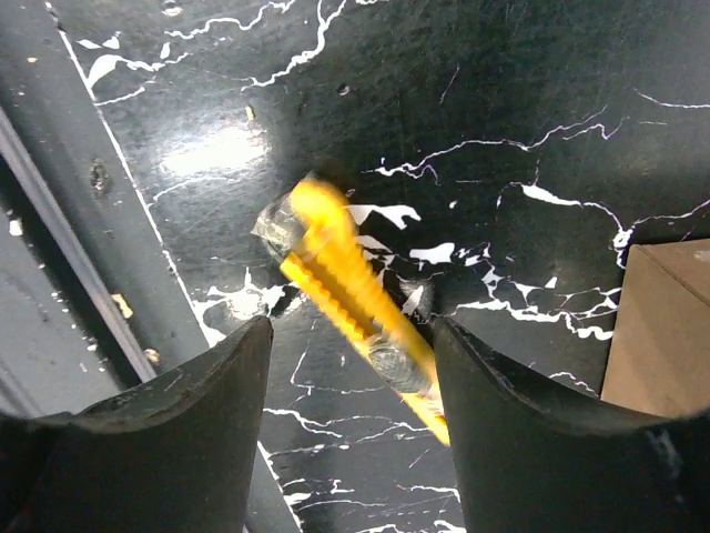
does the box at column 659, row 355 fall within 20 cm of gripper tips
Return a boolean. True
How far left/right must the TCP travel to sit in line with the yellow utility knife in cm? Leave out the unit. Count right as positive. -1.3
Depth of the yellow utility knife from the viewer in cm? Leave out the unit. 12.5
